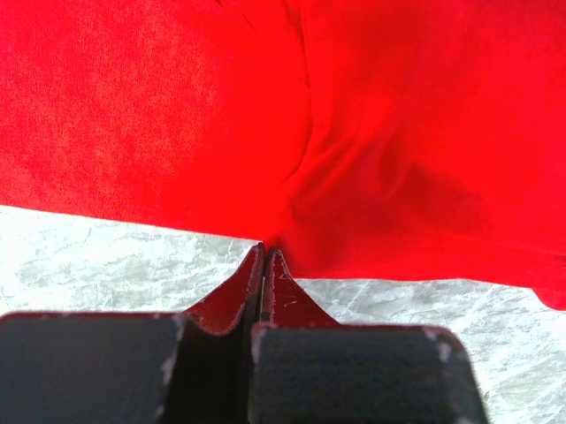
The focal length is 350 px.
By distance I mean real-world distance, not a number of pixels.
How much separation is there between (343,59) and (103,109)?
95 millimetres

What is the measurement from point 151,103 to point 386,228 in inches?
4.42

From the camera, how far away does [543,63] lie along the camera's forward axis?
0.437ft

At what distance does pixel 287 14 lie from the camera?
0.398 feet

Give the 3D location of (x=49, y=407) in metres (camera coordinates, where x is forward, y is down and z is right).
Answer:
(0.029, 0.016, -0.020)

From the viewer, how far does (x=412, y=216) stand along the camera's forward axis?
15.4cm

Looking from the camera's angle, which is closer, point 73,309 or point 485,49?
point 485,49

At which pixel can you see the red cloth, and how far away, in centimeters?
(178, 116), 13.9 centimeters

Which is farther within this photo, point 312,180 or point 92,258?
point 92,258

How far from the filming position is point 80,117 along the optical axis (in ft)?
0.448

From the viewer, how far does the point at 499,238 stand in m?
0.157

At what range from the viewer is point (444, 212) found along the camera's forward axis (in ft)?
0.500

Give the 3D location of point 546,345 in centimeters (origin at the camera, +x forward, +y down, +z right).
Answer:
(24.4, 9.4, 18.9)

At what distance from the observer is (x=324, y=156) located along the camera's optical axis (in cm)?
14.0

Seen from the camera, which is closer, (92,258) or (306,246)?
(306,246)

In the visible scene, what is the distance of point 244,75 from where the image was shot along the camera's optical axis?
0.132 meters

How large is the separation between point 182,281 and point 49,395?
16.2cm

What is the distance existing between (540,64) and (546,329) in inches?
7.46
